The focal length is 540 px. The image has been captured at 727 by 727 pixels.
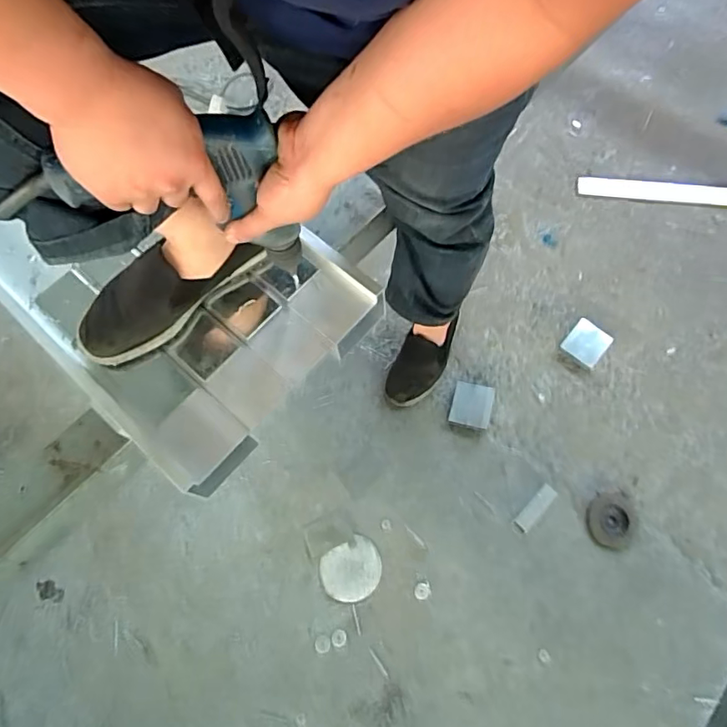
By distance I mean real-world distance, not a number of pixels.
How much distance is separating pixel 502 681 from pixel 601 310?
2.589ft

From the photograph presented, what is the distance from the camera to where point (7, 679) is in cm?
106.0

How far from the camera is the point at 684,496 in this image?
1.05 m

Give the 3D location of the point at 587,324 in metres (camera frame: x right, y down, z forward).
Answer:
(0.507, -0.093, 1.184)

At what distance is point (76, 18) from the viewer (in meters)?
0.32

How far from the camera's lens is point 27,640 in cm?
107.5

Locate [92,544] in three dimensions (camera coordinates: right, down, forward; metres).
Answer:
(-0.533, 0.352, 1.103)

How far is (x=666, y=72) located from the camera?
4.656ft

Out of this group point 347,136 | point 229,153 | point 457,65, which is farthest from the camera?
point 229,153

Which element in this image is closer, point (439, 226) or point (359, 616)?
point (439, 226)

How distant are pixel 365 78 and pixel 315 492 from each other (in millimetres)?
895

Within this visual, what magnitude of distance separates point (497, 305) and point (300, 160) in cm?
88.3

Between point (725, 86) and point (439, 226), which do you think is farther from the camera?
point (725, 86)

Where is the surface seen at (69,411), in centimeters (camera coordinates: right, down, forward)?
(-62.2, 9.7, 117.3)

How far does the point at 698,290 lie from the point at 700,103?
1.934 ft

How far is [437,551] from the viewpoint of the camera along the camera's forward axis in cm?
102.8

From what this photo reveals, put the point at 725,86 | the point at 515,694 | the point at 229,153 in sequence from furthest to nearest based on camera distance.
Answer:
the point at 725,86, the point at 515,694, the point at 229,153

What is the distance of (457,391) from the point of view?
3.811 feet

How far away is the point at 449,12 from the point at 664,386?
1.07 m

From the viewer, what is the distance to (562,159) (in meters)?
1.33

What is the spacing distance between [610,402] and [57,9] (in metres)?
1.13

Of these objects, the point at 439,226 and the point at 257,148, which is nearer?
the point at 257,148

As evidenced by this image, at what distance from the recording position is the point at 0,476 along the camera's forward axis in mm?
1184
